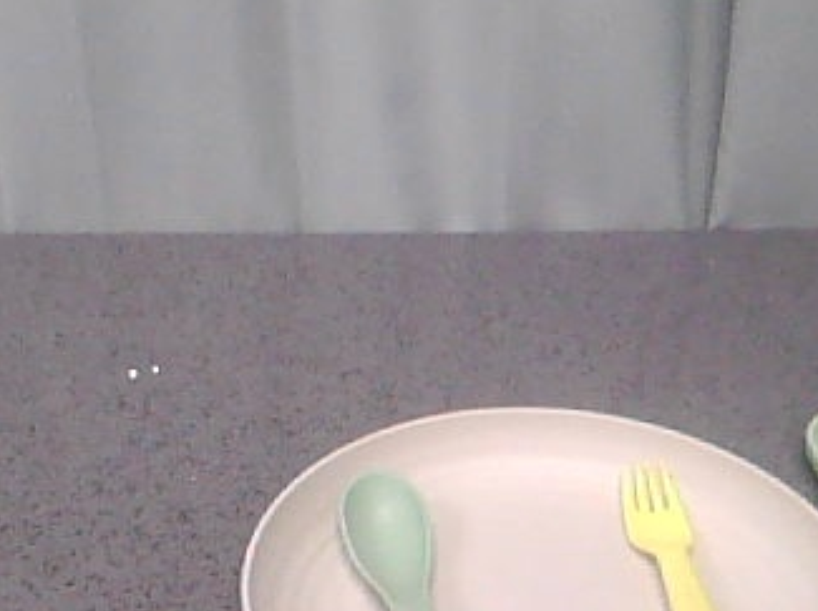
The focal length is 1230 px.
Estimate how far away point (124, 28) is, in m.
0.704
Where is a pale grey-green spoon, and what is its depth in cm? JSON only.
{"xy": [383, 519], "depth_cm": 48.0}
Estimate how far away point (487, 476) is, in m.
0.526
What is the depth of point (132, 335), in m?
0.659
